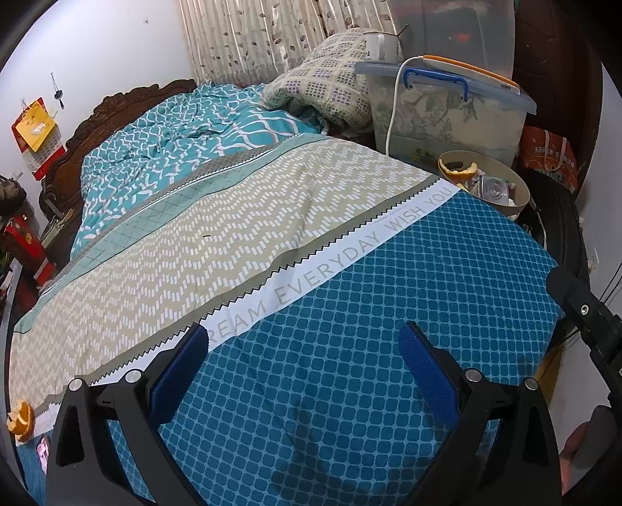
The spot at (123,129) appears at a camera distance of 1.315 m.
The distance between the lens and the bed seen at (233,233) is 0.339 m.
The distance from the camera to the patterned pillow seen at (323,89) is 0.544 m.
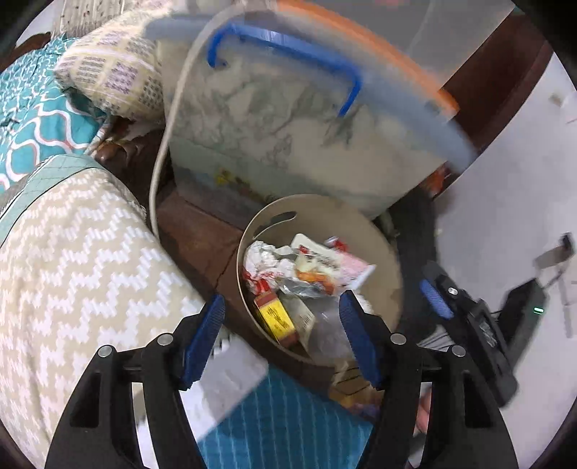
The beige bin seen at (382,245) appears at a camera distance of 0.292 m.
The distance between the lens and the spot at (193,194) is 0.426 m.
The distance from the camera to the spot at (147,140) is 0.349 m.
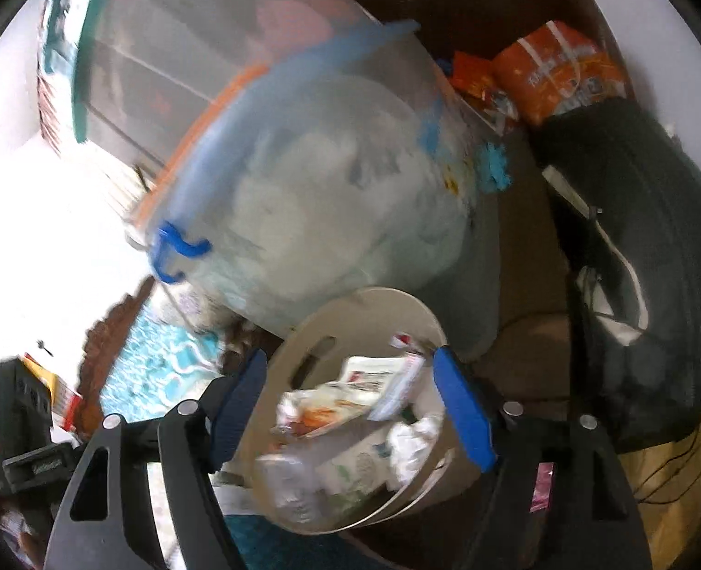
The spot at (197,304) appears at a camera distance of 0.502 m.
The distance between the lens and the spot at (365,439) is 0.174 m.
The distance from the camera to the spot at (437,90) is 0.329 m.
